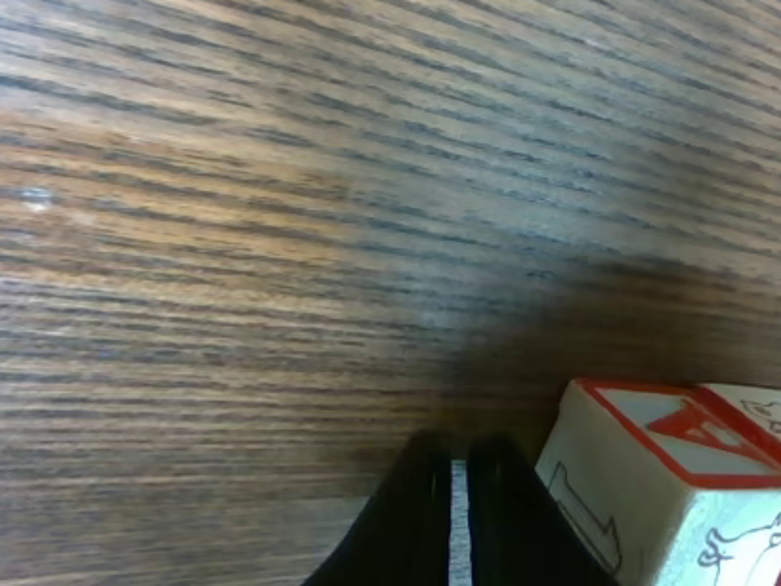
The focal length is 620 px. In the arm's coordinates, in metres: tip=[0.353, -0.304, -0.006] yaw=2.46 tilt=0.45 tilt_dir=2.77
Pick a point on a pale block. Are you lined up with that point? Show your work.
Pale block: at (684, 502)
Going straight down, the gripper lands at: (445, 435)
Error right in the picture ≈ 0.020 m
Error up in the picture ≈ 0.006 m, ignoring height (the point only appears below the landing spot because of the viewpoint)
Picture right, in the arm's axes = (cos(yaw), sin(yaw)) = (cos(2.46), sin(2.46)) = (-0.777, 0.630)
Picture up, in the arm's axes = (-sin(yaw), cos(yaw)) = (-0.630, -0.777)
Move = error right * picture right + error up * picture up = 0.020 * (-0.777, 0.630) + 0.006 * (-0.630, -0.777) = (-0.019, 0.008) m
Goal = tip + move = (0.353, -0.304) + (-0.019, 0.008) = (0.334, -0.296) m
Distance to move = sqrt((-0.019)^2 + 0.008^2) = 0.021 m
Lined up (within 0.02 m)? 0.021 >= 0.02, so no
